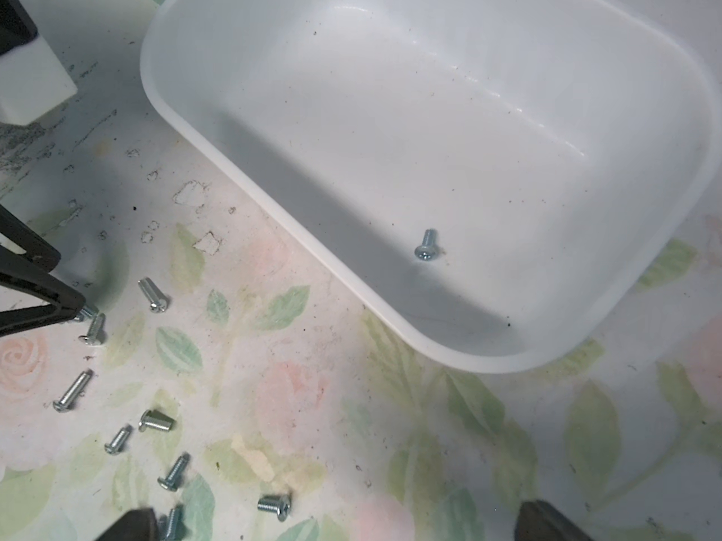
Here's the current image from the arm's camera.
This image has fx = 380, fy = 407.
Sideways distance, fingertips to the screws at (176,474)?
[a] right 3.2 inches
[b] left 3.2 inches
[b] left 3.2 inches
if the hand moves 5.8 inches straight ahead, does it still fall short of the screws at (176,474)
[a] Yes
[b] No
[b] No
